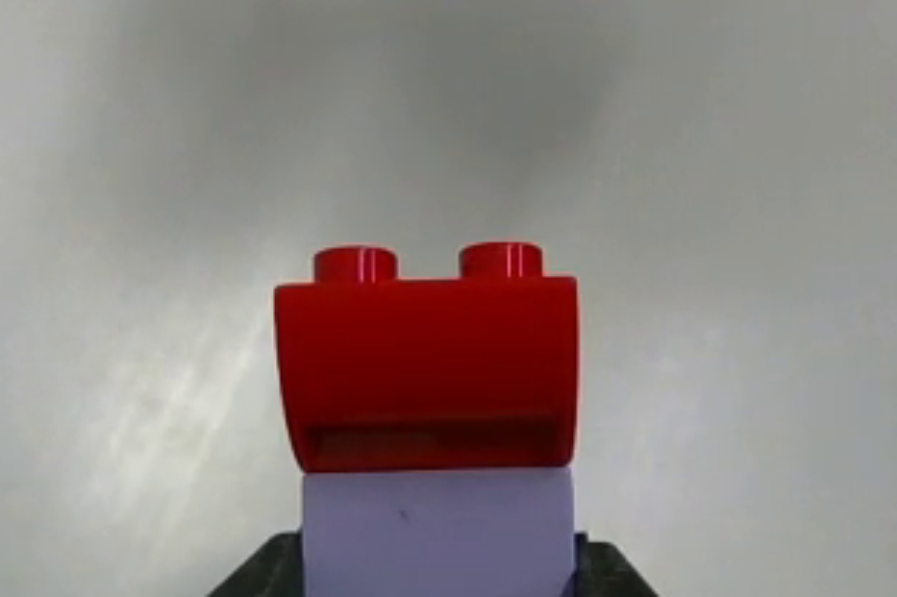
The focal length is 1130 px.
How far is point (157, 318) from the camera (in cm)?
32.4
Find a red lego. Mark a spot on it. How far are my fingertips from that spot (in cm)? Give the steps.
Where the fingertips would meet: pixel (447, 569), depth ≈ 14.9 cm
Red lego: pixel (408, 370), depth ≈ 12.0 cm
Forward = object depth - fingertip depth = 12.0 - 14.9 = -2.9 cm
Right of the fingertips ≈ -0.3 cm
Down from the fingertips ≈ -2.5 cm
Straight-line distance = √(forward² + right² + down²) = √((-2.9)² + (-0.3)² + (-2.5)²) = 3.8 cm
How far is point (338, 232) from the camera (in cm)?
34.7
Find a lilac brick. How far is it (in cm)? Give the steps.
Location: (408, 549)
Edge pixels: (304, 556), (575, 549)
Size in the image = √((575 - 304)² + (556 - 549)²) = 271 px
Physical size ≈ 3.1 cm
Distance from the camera = focal length · physical size / size in the image = 1130 · 3.1 / 271 = 12.9 cm
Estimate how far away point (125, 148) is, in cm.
32.9
